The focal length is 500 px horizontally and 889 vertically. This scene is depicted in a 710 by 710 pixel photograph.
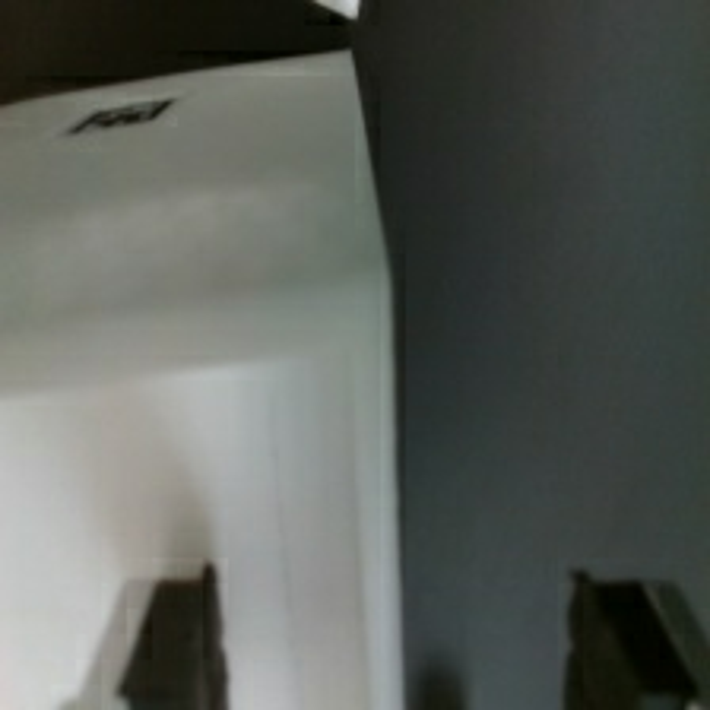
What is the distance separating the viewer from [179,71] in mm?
160

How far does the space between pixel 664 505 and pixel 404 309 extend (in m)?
0.119

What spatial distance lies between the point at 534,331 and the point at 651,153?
5.1cm

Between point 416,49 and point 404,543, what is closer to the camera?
point 416,49

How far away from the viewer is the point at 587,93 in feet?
0.548

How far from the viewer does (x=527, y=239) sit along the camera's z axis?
177 millimetres

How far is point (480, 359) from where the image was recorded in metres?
0.186

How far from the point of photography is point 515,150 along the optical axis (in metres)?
0.170

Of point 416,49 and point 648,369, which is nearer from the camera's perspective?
point 416,49

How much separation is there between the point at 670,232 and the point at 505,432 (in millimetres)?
70

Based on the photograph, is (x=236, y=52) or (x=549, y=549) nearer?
(x=236, y=52)

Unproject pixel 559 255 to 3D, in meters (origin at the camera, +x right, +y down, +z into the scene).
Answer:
(0.071, -0.019, 0.179)

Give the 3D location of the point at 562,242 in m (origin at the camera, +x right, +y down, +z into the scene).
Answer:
(0.072, -0.021, 0.178)

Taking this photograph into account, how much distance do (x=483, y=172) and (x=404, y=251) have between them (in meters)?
0.031

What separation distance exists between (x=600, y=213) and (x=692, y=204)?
33 millimetres

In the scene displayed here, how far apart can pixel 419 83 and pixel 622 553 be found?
0.457 ft

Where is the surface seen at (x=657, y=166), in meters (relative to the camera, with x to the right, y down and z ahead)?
(0.103, -0.036, 0.173)

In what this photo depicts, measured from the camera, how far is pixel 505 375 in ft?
0.618

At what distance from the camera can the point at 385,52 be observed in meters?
0.161

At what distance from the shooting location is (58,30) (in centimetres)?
15.5

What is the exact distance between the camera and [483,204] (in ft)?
0.569
